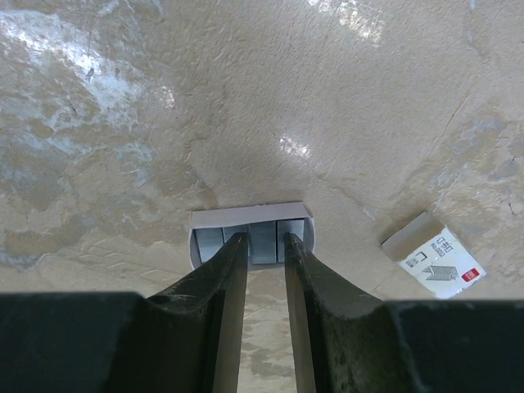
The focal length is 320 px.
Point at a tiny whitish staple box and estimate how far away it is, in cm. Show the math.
Position in the image: (424, 247)
Opposite edges: (415, 278), (455, 237)
Size in pixels = √((455 - 415)² + (278 - 237)²) = 57 px
Physical size ≈ 3.0 cm
Depth = focal length × physical size / size in pixels = 320 × 3.0 / 57 = 16.8 cm
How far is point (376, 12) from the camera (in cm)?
11.6
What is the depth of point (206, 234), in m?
0.15
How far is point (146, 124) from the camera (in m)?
0.13
